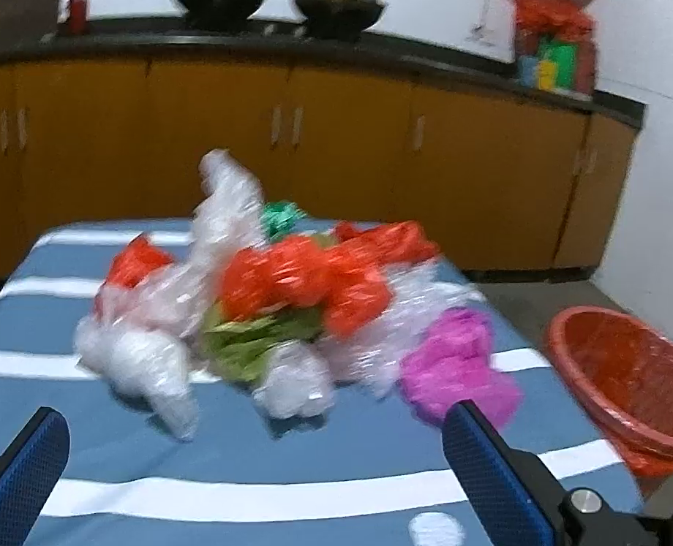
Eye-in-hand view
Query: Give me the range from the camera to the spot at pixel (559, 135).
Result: 149.4 centimeters
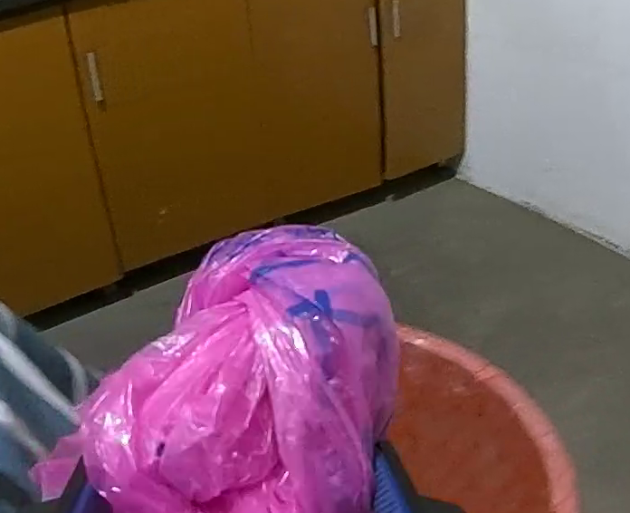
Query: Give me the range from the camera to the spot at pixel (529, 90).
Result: 151.4 centimeters
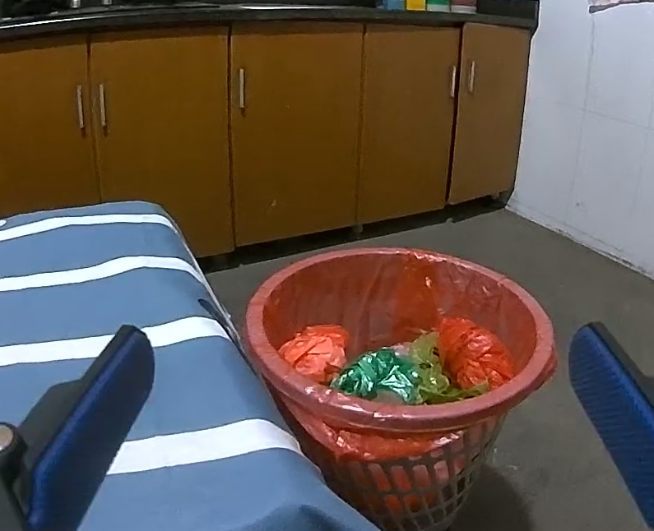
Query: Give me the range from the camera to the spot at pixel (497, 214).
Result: 198.3 centimeters
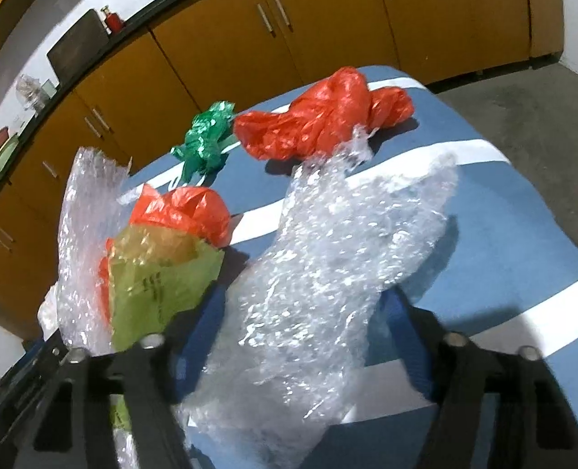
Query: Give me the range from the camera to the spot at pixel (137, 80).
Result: 76.4 centimeters
